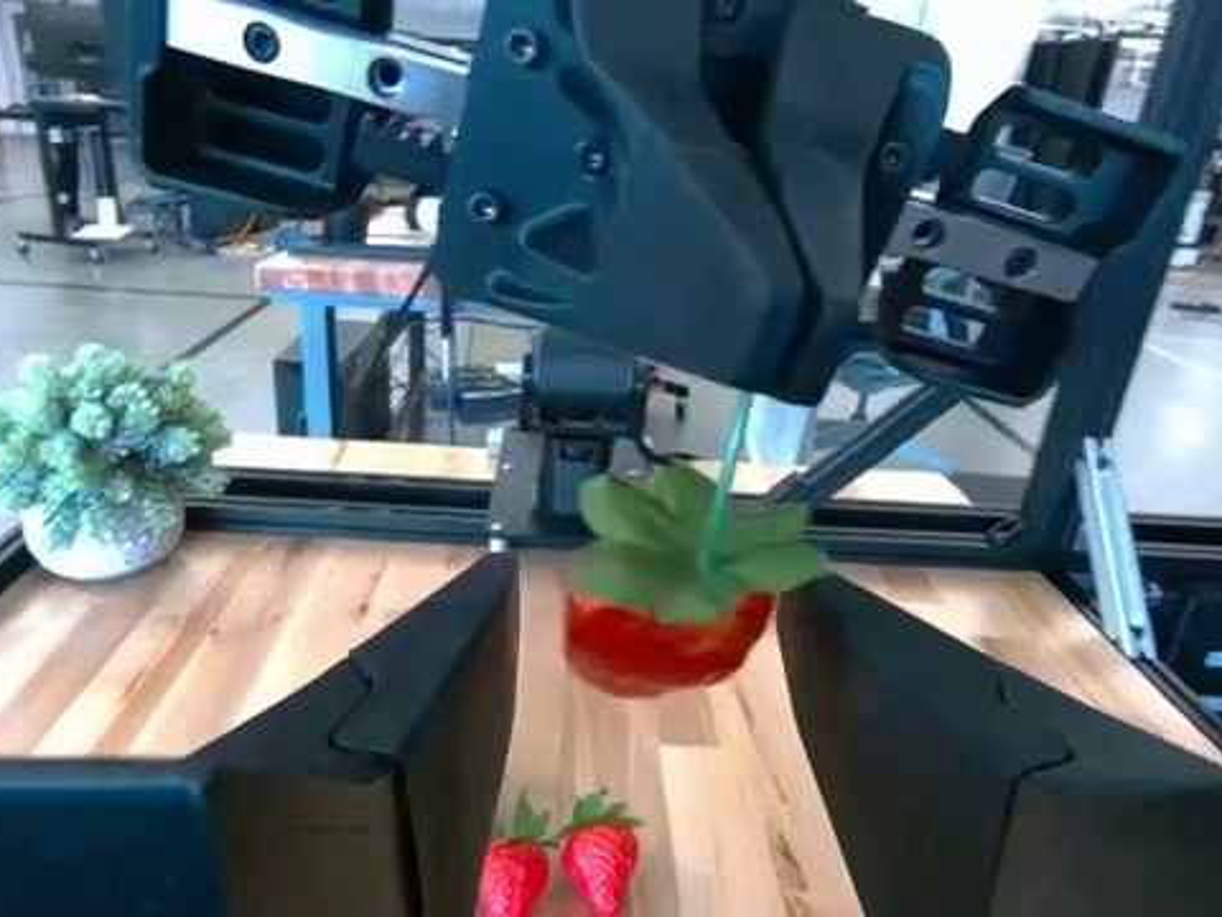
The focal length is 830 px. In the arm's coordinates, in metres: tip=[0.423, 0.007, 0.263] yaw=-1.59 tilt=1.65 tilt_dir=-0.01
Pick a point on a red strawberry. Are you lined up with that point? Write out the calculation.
Red strawberry: at (665, 635)
Going straight down, the gripper lands at: (653, 608)
Gap right in the picture: about 0.002 m
Gap up in the picture: about 0.000 m
Picture right, in the arm's axes = (cos(yaw), sin(yaw)) = (cos(-1.59), sin(-1.59)) = (-0.019, -1.000)
Picture up, in the arm's axes = (-sin(yaw), cos(yaw)) = (1.000, -0.019)
Move = gap right * picture right + gap up * picture up = 0.002 * (-0.019, -1.000) + 0.000 * (1.000, -0.019) = (0.000, -0.002) m
New position = tip + move = (0.423, 0.007) + (0.000, -0.002) = (0.423, 0.005) m
Distance to move = sqrt(0.000^2 + (-0.002)^2) = 0.002 m
Lined up (within 0.02 m)? 0.002 < 0.02, so yes
